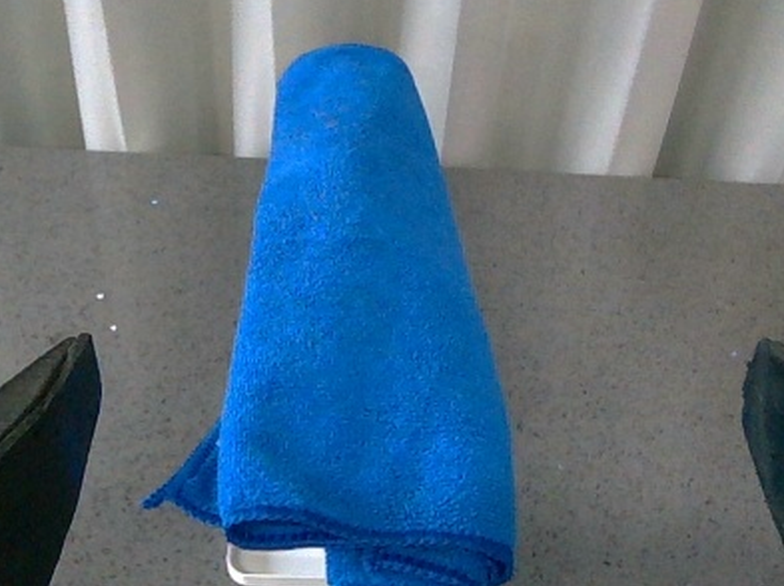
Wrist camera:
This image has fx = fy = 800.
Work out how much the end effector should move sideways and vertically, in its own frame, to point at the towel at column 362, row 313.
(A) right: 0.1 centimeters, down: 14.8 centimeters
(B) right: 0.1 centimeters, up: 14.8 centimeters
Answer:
(A)
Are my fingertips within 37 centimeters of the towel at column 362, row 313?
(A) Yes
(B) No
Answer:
(A)
